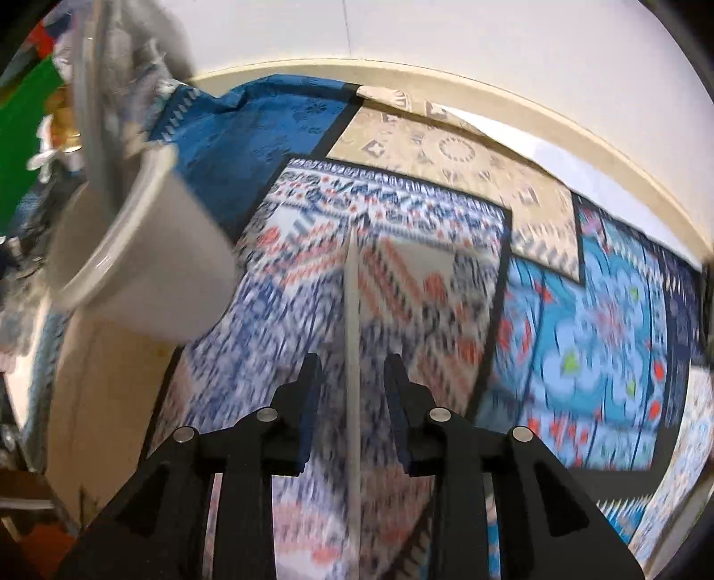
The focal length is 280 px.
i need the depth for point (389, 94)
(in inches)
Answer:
Roughly 7.5 inches.
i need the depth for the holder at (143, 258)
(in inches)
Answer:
Roughly 3.4 inches.
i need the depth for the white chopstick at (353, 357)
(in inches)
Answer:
Roughly 5.6 inches.
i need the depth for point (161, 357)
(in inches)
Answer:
Roughly 6.0 inches.
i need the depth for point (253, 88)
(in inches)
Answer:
Roughly 9.3 inches.
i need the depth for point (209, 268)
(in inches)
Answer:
Roughly 5.2 inches.
